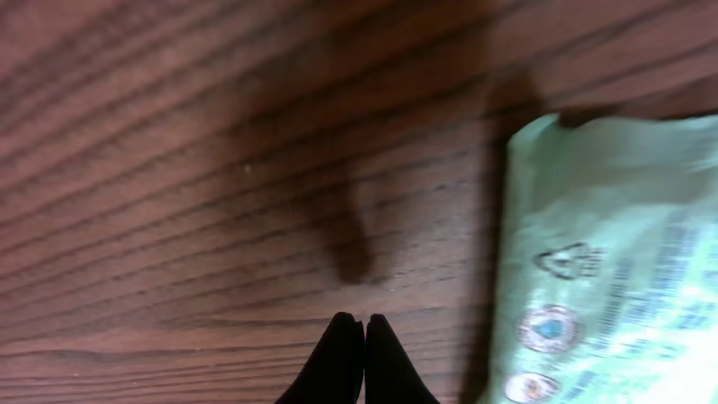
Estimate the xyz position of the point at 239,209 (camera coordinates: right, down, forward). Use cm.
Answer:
(-3.2, 0.2, 9.5)

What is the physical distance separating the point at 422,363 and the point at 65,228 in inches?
4.55

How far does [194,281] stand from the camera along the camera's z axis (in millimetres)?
110

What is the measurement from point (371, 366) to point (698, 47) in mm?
85

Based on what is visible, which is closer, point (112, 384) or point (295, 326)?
point (295, 326)

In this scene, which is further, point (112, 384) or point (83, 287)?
point (112, 384)

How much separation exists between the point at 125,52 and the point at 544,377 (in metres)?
0.136

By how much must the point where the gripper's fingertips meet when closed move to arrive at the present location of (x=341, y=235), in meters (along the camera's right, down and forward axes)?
(-0.004, -0.025, 0.001)

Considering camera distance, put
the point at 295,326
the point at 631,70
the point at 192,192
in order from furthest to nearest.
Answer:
the point at 295,326 → the point at 192,192 → the point at 631,70

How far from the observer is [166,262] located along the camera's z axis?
0.351 feet

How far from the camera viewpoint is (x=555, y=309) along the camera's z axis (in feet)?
0.303

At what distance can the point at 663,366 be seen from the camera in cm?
9.9

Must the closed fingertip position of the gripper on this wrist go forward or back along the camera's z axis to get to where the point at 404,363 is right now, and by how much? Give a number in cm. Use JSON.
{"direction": "back", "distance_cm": 2.8}

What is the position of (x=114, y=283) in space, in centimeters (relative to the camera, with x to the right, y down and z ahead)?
(-7.7, 2.5, 11.4)

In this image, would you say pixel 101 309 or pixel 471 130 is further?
pixel 101 309

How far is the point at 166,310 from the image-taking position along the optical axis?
11.8 centimetres

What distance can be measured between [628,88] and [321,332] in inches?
4.02

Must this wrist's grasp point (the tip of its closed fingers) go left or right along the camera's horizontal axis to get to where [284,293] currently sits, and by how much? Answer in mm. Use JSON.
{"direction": "left", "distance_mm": 22}

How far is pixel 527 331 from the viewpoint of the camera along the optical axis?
0.098 m

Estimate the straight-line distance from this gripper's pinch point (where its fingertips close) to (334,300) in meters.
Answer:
0.016

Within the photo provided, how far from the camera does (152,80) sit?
80 millimetres

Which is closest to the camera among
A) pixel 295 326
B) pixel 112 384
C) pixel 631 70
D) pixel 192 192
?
pixel 631 70

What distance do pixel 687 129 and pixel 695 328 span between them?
2.13 inches

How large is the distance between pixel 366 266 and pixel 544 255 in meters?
0.045

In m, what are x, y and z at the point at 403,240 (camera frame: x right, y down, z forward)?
(0.011, 0.010, 0.096)

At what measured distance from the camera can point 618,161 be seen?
0.077 meters

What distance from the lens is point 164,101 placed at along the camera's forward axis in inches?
3.24
